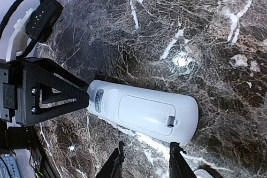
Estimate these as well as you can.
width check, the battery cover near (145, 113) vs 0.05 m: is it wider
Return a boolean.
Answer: False
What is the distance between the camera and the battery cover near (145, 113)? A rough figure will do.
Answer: Approx. 14 cm
